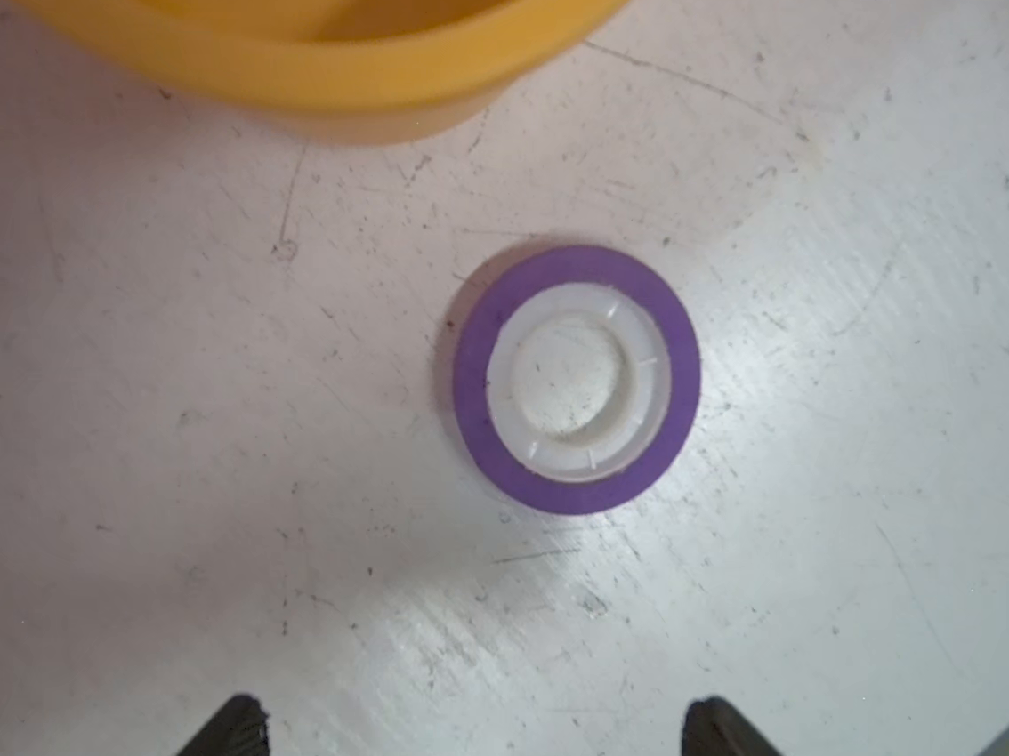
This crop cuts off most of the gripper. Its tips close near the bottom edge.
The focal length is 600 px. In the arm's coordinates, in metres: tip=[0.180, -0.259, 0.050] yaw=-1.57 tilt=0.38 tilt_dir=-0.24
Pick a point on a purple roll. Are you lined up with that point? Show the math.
Purple roll: at (576, 380)
Going straight down, the gripper lands at: (452, 614)
Error right in the picture ≈ 0.028 m
Error up in the picture ≈ 0.049 m
Picture right, in the arm's axes = (cos(yaw), sin(yaw)) = (cos(-1.57), sin(-1.57)) = (0.001, -1.000)
Picture up, in the arm's axes = (-sin(yaw), cos(yaw)) = (1.000, 0.001)
Move = error right · picture right + error up · picture up = 0.028 · (0.001, -1.000) + 0.049 · (1.000, 0.001) = (0.049, -0.028) m
Goal = tip + move = (0.180, -0.259) + (0.049, -0.028) = (0.229, -0.287) m
Distance to move = √(0.049² + (-0.028)²) = 0.056 m
Lined up (within 0.02 m)? 0.056 ≥ 0.02, so no
